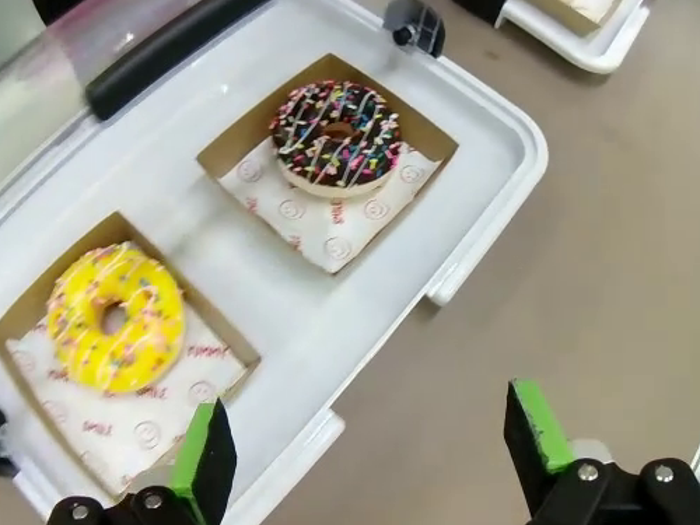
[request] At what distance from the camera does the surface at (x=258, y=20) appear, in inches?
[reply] 16.6
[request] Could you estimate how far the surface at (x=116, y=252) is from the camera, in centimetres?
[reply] 30.1
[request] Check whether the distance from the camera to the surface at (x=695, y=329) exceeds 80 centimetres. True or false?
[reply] False.
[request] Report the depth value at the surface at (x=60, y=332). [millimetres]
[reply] 280
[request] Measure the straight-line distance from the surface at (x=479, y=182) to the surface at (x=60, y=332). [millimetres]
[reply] 317
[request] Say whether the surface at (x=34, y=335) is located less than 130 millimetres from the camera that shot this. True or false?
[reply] False.
